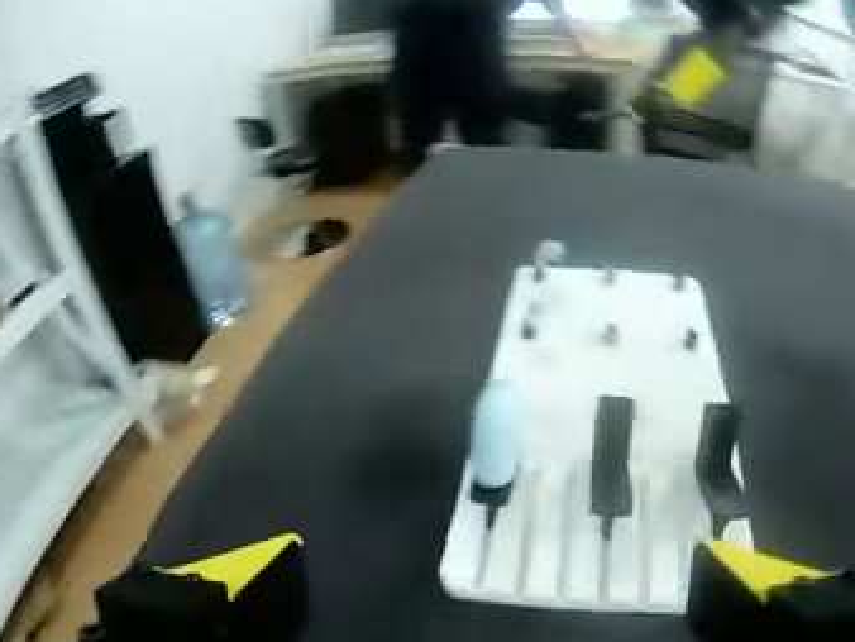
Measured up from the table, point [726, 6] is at 24 cm.
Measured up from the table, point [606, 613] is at 0 cm.
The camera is 24 cm above the table.
